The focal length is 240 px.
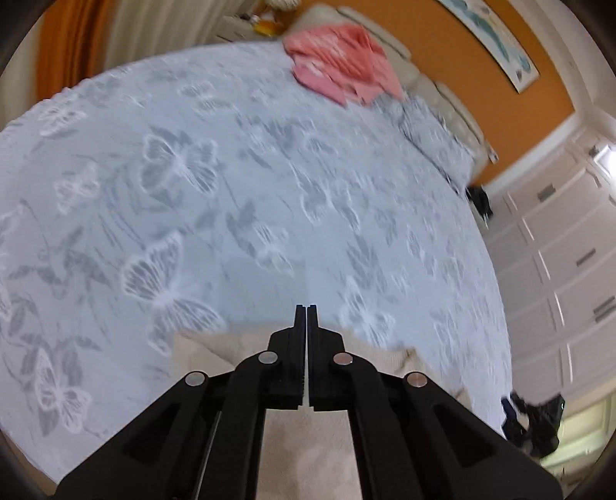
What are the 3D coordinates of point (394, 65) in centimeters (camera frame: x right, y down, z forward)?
(61.4, -130.8, 119.6)

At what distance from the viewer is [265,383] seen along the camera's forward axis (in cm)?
6.4

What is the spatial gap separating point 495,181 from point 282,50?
7.628ft

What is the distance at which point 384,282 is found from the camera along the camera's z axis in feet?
1.277

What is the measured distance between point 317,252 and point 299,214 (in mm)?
64

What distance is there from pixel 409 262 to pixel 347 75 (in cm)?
106.3

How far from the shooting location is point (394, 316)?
0.361m

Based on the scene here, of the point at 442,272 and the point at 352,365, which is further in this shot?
the point at 442,272

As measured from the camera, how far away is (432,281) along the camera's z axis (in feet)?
1.627

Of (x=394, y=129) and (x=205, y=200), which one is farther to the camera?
(x=394, y=129)

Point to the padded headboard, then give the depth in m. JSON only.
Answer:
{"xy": [443, 96], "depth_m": 1.291}

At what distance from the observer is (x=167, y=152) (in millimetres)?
260

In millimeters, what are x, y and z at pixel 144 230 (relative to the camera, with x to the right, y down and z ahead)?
(-170, -21, 203)

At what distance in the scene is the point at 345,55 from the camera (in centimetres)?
93.0

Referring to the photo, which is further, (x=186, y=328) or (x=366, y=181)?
(x=366, y=181)

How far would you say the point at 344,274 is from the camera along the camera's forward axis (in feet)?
1.120

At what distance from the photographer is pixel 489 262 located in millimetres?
1034

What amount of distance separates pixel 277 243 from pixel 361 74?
1201 millimetres
